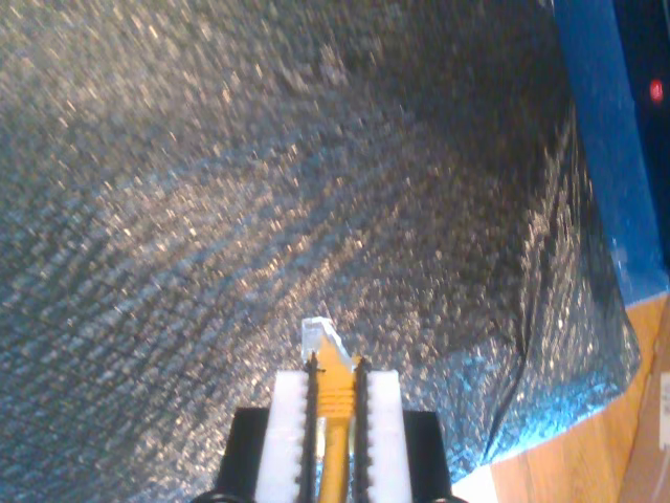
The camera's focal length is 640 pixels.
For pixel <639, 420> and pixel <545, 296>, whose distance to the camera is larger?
That's pixel <639, 420>.
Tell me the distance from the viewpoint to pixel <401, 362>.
Roughly 37.5 cm from the viewpoint.
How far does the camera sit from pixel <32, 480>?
31.1 cm, roughly.
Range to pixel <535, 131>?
Somewhere near 41.9 cm.
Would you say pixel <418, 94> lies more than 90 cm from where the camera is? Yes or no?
No
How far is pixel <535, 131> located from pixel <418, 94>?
roughly 9.2 cm
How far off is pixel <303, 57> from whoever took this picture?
It's roughly 34.4 cm from the lens.
